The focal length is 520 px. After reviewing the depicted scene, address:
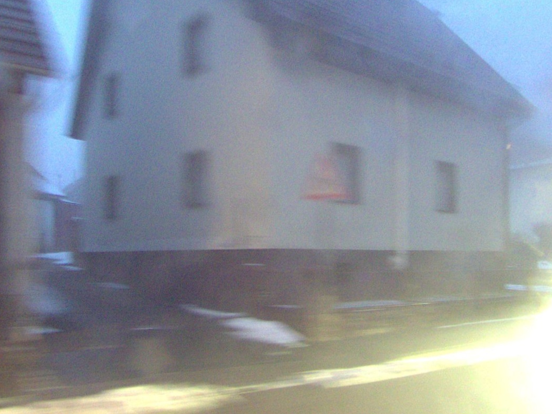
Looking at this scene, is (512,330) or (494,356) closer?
(494,356)

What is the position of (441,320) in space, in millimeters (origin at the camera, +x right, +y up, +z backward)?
(3224, -2177, -10553)

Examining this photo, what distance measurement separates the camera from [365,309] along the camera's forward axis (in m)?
9.30

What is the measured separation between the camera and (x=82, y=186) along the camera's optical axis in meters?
16.2

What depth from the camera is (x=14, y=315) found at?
7280mm

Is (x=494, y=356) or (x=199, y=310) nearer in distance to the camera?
(x=494, y=356)

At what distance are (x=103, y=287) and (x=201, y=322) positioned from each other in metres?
4.01

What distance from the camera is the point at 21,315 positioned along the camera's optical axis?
7.22 meters

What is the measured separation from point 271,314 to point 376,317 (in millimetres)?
1930

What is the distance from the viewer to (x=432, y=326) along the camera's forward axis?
9.94m

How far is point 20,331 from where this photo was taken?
280 inches

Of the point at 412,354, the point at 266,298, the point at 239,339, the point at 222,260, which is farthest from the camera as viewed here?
the point at 222,260

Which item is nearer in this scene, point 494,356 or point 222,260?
point 494,356

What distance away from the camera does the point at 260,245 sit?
32.2 ft

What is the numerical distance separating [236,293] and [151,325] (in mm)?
2426

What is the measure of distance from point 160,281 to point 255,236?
149 inches

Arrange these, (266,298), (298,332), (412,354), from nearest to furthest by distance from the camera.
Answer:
(412,354) → (298,332) → (266,298)

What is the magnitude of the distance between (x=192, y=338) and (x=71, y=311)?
2.74 meters

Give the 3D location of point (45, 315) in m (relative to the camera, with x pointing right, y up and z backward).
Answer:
(-3.86, -1.73, -8.11)

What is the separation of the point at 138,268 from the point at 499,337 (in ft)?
28.3

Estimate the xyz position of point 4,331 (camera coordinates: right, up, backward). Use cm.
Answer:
(-398, -175, -703)

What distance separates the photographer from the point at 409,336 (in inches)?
336

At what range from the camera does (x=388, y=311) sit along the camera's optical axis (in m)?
9.74
